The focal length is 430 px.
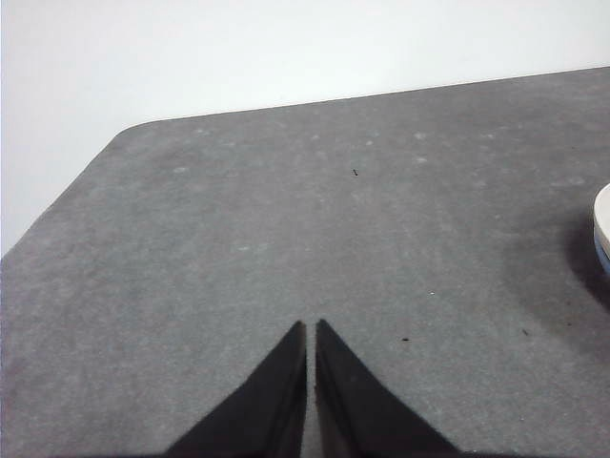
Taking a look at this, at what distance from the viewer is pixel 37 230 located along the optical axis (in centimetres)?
44.5

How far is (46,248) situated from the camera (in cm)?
41.1

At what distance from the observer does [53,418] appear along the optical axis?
0.250 metres

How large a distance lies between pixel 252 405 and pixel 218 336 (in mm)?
221

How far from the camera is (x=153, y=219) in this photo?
0.436 meters

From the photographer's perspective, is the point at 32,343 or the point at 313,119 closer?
the point at 32,343

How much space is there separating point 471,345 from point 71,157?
2.308 feet

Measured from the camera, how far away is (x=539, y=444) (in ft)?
0.684

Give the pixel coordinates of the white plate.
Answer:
(602, 216)

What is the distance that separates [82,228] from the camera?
436mm

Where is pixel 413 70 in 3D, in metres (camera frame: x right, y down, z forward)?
(0.158, -0.249, 0.678)

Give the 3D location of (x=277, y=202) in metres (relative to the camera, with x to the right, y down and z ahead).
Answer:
(-0.035, -0.027, 0.440)

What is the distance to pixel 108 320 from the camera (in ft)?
1.037

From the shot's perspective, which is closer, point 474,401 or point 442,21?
point 474,401

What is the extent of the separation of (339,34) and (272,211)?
1.182 feet

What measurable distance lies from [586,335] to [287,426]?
243mm

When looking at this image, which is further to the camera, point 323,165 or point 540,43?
point 540,43

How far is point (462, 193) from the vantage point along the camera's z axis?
1.363 feet
